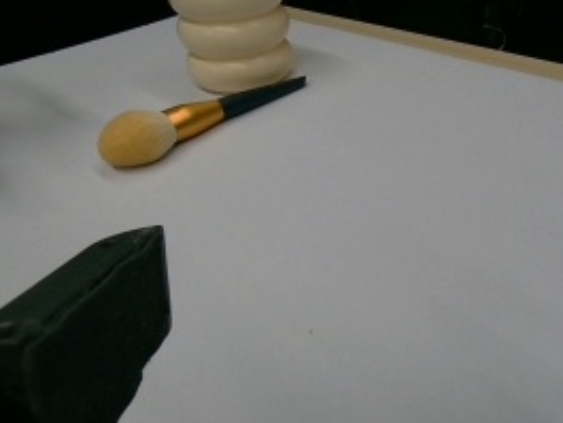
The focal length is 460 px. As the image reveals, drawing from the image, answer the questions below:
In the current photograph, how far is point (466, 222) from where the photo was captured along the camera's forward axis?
25.4cm

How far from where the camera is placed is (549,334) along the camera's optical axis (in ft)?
0.63

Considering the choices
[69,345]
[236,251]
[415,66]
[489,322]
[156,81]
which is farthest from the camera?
[156,81]

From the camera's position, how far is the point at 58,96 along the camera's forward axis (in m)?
0.48

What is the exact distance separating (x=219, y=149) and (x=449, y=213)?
0.18 meters

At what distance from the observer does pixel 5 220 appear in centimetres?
32.5

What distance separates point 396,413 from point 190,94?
35.1 cm

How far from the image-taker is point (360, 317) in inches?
8.50

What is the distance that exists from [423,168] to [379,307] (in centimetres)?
12.1

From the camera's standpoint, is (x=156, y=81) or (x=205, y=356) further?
(x=156, y=81)

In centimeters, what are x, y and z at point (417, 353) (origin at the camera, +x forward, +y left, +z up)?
(19.6, -6.0, -6.2)

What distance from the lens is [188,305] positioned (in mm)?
241

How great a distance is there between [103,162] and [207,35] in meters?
0.14

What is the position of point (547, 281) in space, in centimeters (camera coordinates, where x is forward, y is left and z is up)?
(21.3, -13.1, -3.5)

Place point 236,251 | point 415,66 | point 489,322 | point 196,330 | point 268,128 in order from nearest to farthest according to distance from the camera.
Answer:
1. point 489,322
2. point 196,330
3. point 236,251
4. point 268,128
5. point 415,66

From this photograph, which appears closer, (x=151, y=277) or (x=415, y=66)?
(x=151, y=277)

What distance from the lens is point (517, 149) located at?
0.992 feet

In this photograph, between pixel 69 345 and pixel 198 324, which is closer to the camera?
pixel 69 345

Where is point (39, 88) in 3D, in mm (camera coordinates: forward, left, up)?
(503, 243, 126)

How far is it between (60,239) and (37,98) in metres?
0.24

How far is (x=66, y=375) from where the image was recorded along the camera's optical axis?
0.07 meters

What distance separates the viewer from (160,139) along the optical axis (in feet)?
1.13

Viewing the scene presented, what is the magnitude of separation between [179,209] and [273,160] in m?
0.07
